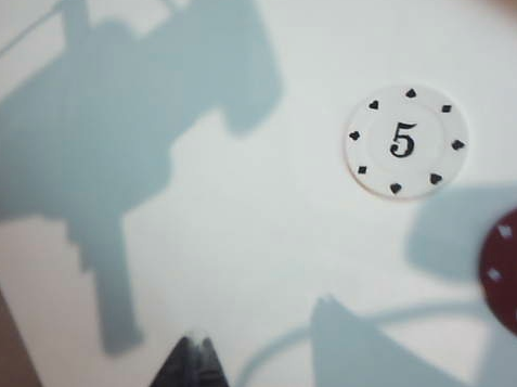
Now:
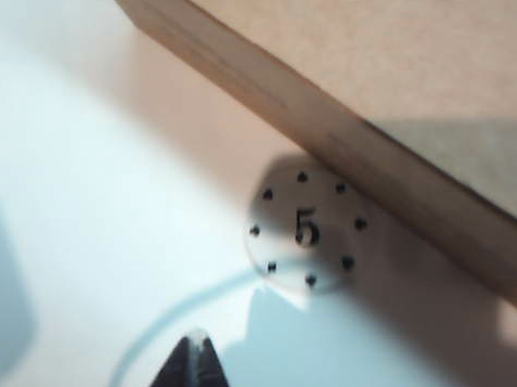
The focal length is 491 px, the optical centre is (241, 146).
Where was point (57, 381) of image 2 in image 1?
[299, 132]
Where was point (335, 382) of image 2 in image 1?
out of view
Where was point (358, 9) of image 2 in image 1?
out of view
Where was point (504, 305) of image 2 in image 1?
out of view
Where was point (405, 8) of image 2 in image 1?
out of view
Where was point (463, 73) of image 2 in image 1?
out of view
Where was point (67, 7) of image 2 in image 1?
out of view
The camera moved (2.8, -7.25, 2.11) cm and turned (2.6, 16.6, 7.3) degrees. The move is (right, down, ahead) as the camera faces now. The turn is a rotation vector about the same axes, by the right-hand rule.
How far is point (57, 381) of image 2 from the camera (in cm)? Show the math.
Same point in image 1: (299, 132)
Lens distortion: small
Without the rotation = (299, 132) rotated by (-2.6, -16.6, -7.3) degrees = (155, 156)
Disparity in y = 156 − 381 = -225 px
Pixels from centre = 156 − 146 = 10 px
Depth = (focal length × move down − pixels from centre × move ahead) ÷ disparity = (491 × (-7.25) − 10 × 2.11) ÷ (-225) = (-3559.75 − 21.1) ÷ (-225) = -3580.85 ÷ (-225) = 15.9 cm
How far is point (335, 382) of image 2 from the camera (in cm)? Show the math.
Same point in image 1: out of view, so can't triangulate
Depth ≈ 14.1 cm
